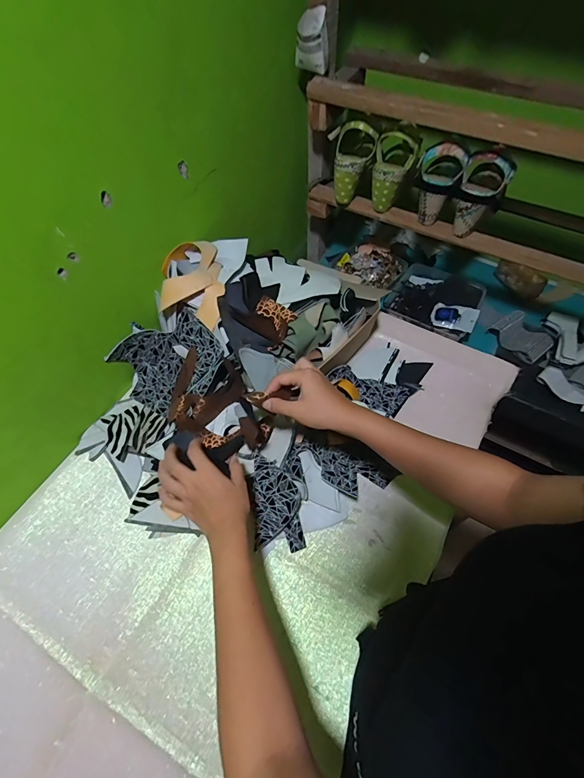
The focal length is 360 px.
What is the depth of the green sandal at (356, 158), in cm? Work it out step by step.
Opposite edges: (362, 120), (340, 206)
Actual size ≈ 17.9 cm
Size in pixels = √((362 − 340)² + (206 − 120)²) = 89 px
Distance = focal length × actual size ÷ size in pixels = 360 × 17.9 ÷ 89 = 72.4 cm
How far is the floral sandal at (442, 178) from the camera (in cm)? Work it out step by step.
Opposite edges: (458, 144), (419, 222)
Actual size ≈ 16.8 cm
Size in pixels = √((458 − 419)² + (222 − 144)²) = 87 px
Distance = focal length × actual size ÷ size in pixels = 360 × 16.8 ÷ 87 = 69.5 cm
